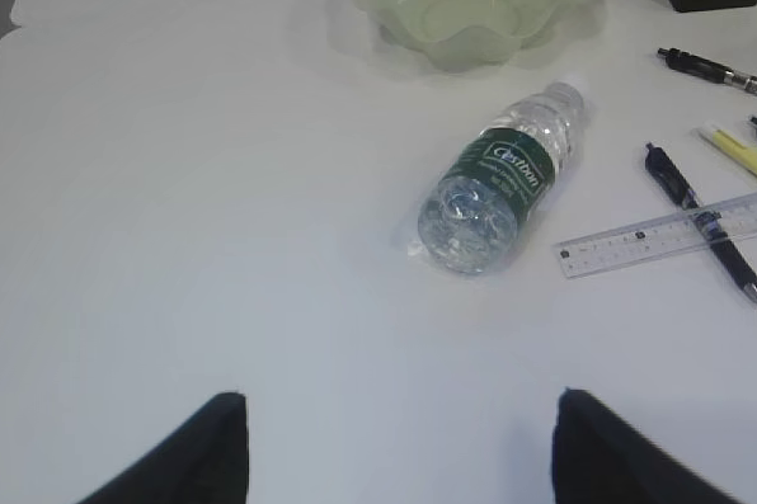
Tell me how far the end effector's fingertips are from the dark pen at (x=704, y=224). (in inches) Answer in a sentence. Measured from the fingertips, the dark pen at (x=704, y=224) is 14.3 inches away.
